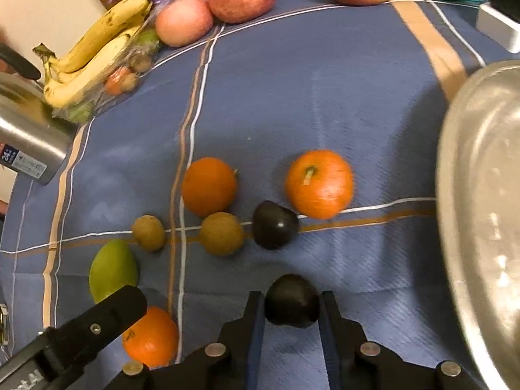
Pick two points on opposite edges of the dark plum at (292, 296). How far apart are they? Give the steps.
Physical size ≈ 2.5 cm
Edge pixels: (289, 326), (295, 274)
Size in the image = √((295 - 289)² + (326 - 274)²) = 52 px
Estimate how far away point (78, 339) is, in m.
0.076
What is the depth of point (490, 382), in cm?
7.5
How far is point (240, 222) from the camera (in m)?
0.164
